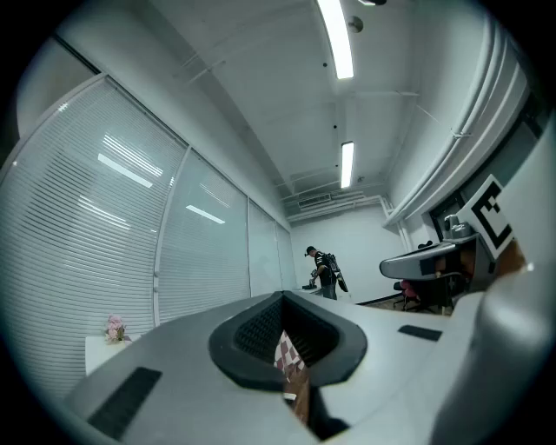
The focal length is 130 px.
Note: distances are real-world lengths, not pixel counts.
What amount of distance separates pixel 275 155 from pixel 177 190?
2.076 meters

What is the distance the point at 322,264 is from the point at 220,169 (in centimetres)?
242.6

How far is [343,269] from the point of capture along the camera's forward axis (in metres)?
3.147

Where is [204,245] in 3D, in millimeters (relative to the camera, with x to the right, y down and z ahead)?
(-677, 191, 1086)

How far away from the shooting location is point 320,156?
258.5cm

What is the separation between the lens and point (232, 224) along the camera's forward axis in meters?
1.526

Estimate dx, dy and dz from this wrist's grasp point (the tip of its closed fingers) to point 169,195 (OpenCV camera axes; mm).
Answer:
(-856, -281, 721)

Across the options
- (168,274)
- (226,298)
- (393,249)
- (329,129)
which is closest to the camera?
(168,274)

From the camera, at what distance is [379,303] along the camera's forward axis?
2.547 metres

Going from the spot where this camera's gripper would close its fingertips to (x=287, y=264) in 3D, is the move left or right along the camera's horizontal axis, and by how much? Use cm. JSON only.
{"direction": "right", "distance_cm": 19.5}

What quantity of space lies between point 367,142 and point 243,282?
129.23 inches

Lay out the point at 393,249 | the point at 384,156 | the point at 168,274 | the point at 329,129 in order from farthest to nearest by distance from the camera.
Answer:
the point at 393,249 → the point at 384,156 → the point at 329,129 → the point at 168,274

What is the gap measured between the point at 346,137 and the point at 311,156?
0.806 metres

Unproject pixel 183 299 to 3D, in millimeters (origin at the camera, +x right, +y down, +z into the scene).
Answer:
(-702, 551, 759)

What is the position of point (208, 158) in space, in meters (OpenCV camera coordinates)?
(-0.801, -0.741, 1.279)

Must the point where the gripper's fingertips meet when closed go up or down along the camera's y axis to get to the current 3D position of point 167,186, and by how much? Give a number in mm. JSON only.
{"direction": "up", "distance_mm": 353}

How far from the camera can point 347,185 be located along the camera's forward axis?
2632 millimetres

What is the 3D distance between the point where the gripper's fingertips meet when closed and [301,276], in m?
3.606

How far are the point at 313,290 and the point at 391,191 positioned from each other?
329.5cm

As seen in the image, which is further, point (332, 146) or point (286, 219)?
point (286, 219)

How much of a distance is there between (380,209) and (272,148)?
346.3 cm

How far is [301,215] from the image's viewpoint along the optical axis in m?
3.708

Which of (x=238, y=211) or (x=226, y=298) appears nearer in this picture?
(x=226, y=298)

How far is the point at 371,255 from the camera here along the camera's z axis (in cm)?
303.2

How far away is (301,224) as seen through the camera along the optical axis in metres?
3.987

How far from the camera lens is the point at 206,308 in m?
0.909
